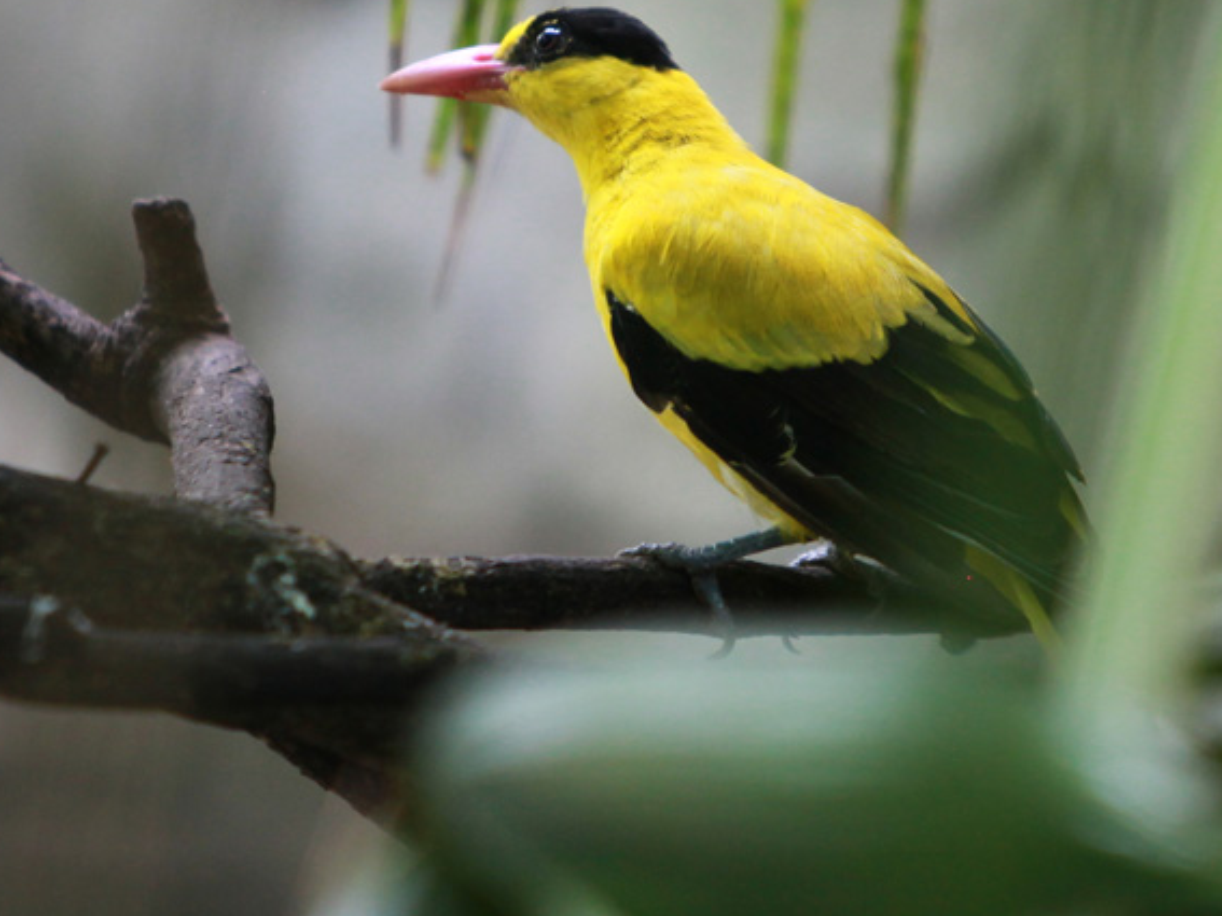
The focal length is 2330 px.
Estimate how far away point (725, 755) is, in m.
0.161
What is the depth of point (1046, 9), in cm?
16.2
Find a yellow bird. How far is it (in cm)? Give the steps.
Pixel: (785, 330)
Endpoints: (505, 42), (1052, 600)
Apparent size = sqrt((1052 - 505)^2 + (600 - 42)^2) = 781 px
Actual size ≈ 18.0 cm
Distance = focal length * actual size / apparent size = 2330 * 18.0 / 781 = 53.7 cm
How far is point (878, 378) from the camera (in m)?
0.520
